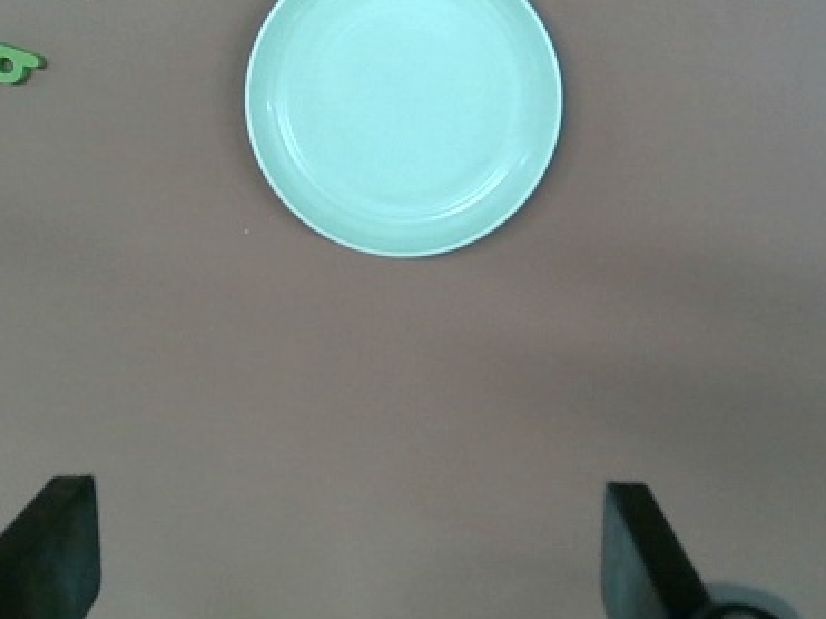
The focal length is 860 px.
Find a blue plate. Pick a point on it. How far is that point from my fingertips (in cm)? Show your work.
Where the fingertips would meet: at (358, 502), depth ≈ 16.4 cm
Blue plate: at (401, 74), depth ≈ 55.7 cm
Ahead = object depth - fingertip depth = 55.7 - 16.4 = 39.3 cm
Right of the fingertips ≈ 0.2 cm
Down from the fingertips ≈ -13.3 cm
Distance = √(ahead² + right² + down²) = √(39.3² + 0.2² + (-13.3)²) = 41.5 cm
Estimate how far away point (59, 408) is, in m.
0.622
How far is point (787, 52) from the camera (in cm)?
55.4
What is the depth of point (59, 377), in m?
0.617
